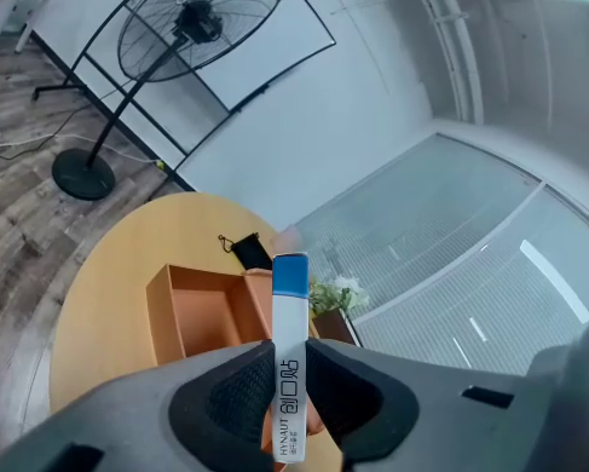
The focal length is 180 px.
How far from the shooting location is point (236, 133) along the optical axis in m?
1.379

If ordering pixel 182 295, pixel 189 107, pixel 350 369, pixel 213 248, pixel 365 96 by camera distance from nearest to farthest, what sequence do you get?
pixel 350 369 → pixel 182 295 → pixel 213 248 → pixel 189 107 → pixel 365 96

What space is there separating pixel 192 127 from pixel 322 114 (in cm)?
105.1

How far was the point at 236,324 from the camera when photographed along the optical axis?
0.243 m

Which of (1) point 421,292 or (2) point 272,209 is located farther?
(2) point 272,209

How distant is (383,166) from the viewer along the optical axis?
5.247 ft

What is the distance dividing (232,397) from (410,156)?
197.9 centimetres

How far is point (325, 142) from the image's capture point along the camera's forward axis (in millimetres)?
1506

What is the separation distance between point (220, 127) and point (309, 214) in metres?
1.088

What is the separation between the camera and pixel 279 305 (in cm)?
10.2

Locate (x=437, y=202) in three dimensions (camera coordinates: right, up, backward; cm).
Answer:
(96.7, 23.8, -107.7)

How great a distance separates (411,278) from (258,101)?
164.3 cm

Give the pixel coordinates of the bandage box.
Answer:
(289, 346)

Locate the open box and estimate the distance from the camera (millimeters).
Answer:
(195, 308), 205 millimeters

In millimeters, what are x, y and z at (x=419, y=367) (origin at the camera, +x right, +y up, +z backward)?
(51, -51, -55)

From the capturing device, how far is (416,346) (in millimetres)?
660

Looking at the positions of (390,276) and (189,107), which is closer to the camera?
(390,276)

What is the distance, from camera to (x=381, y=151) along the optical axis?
1592 millimetres

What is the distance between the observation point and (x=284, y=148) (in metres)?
1.490
